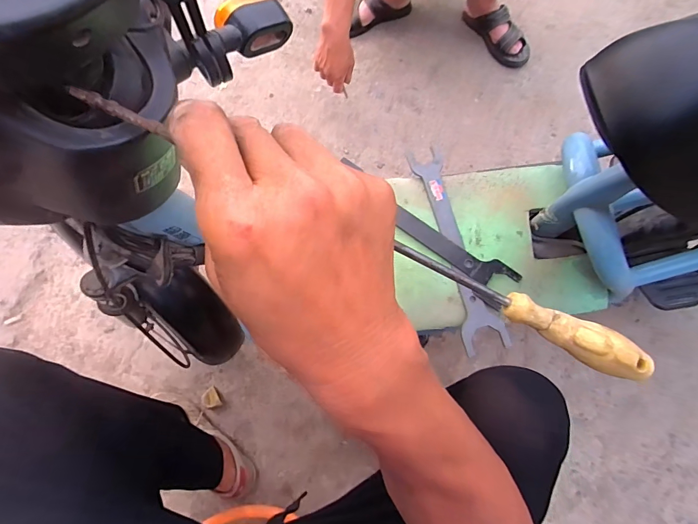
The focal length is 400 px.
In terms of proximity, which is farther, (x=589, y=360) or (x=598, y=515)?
(x=598, y=515)

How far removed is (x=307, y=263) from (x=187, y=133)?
2.65 inches

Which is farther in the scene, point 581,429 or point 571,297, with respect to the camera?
point 581,429

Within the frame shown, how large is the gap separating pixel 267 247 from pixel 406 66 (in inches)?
47.53

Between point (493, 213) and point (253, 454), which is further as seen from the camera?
point (253, 454)

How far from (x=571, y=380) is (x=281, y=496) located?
25.57 inches

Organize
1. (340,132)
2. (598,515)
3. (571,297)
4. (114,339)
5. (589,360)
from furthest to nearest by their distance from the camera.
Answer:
(340,132) → (114,339) → (598,515) → (571,297) → (589,360)

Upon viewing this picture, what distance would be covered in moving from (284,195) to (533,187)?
0.57m

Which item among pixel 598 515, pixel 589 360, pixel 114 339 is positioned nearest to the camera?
pixel 589 360

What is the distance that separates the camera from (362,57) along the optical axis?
120.1 cm

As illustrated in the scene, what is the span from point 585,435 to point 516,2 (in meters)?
1.25

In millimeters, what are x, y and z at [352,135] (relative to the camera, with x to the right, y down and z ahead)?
(12, -352, 1105)

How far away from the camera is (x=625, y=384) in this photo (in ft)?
2.60

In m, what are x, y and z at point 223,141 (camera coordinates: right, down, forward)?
(-0.048, -0.046, 0.154)

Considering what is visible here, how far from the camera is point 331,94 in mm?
1153

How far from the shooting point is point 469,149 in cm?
103.0

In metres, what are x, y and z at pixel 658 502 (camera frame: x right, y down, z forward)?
(0.609, 0.472, 0.749)

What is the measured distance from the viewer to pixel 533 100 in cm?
111.0

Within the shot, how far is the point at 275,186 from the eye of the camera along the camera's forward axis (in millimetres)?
154

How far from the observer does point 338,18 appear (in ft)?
2.89

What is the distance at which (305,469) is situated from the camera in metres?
0.80

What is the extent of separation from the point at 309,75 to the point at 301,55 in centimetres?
9.9

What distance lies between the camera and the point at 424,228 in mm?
633
